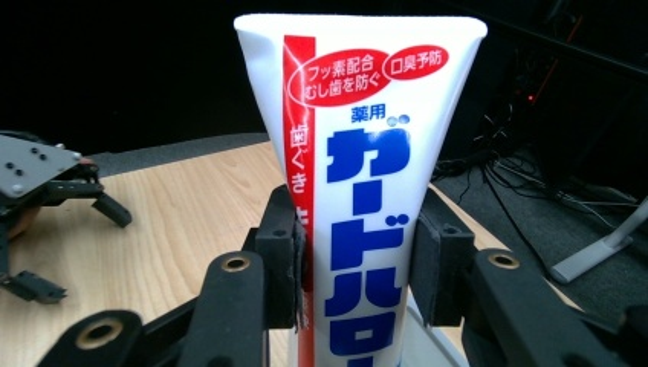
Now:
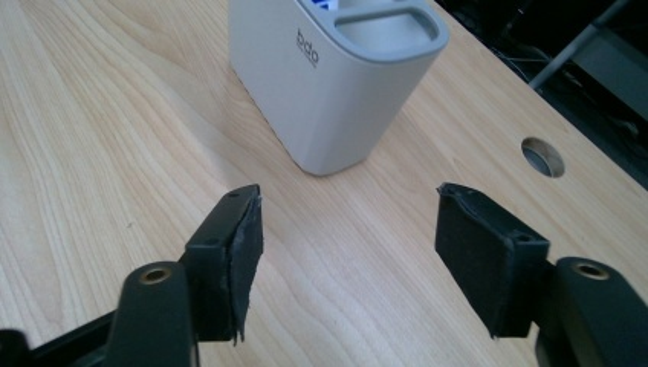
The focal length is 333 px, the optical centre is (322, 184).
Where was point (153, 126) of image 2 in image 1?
out of view
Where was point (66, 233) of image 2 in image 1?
out of view
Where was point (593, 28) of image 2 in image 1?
out of view
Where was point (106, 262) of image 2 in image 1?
out of view
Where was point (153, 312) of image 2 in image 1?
on the gripper
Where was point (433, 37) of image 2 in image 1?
out of view
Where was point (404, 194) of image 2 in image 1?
out of view
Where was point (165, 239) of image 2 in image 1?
out of view
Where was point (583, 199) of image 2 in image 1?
out of view
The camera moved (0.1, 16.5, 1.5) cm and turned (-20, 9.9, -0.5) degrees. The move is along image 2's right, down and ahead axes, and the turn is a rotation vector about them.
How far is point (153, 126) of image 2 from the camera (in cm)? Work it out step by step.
In image 1: out of view, so can't triangulate
Depth by eye ≈ 23.5 cm
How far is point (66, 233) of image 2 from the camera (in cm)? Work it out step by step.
In image 1: out of view, so can't triangulate
Depth by eye ≈ 18.6 cm
